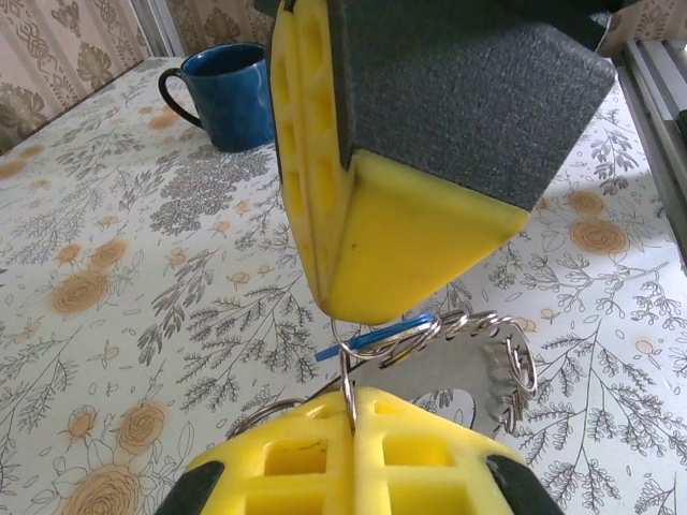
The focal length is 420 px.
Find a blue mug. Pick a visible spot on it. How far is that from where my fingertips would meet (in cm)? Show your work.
Where the fingertips would meet: pixel (355, 411), depth: about 9.4 cm
Blue mug: pixel (225, 77), depth: about 38.6 cm
Ahead = object depth - fingertip depth = 38.6 - 9.4 = 29.2 cm
Right of the fingertips: about -11.4 cm
Down from the fingertips: about -20.2 cm
Total distance = sqrt(ahead^2 + right^2 + down^2) = sqrt(29.2^2 + (-11.4)^2 + (-20.2)^2) = 37.3 cm
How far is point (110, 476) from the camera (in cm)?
22.3
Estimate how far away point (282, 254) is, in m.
0.331
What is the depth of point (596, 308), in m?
0.266
